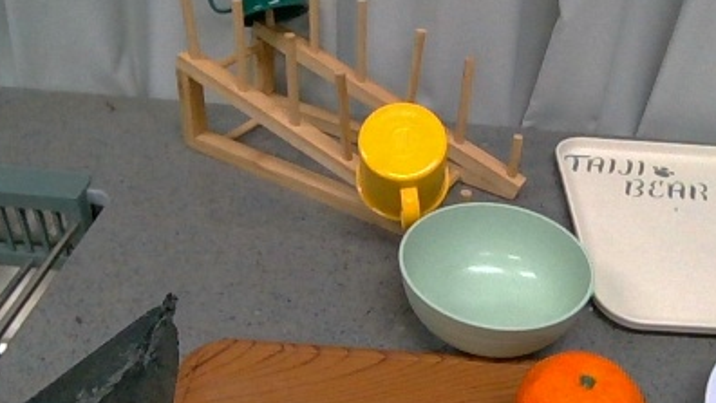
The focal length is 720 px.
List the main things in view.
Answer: Wooden peg rack, yellow mug, green mug, pale green bowl, orange fruit, wooden board, cream tray, grey-green rack or basket, dark gripper finger
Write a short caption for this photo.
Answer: A wooden peg rack, a bowl and other kitchen items sit on a grey surface in front of a pale curtain.
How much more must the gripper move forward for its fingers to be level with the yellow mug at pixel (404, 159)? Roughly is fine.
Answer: 398mm ahead.
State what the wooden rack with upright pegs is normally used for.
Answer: It is normally used for holding or drying mugs and cups.
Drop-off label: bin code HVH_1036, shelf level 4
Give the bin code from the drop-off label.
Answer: HVH_1036
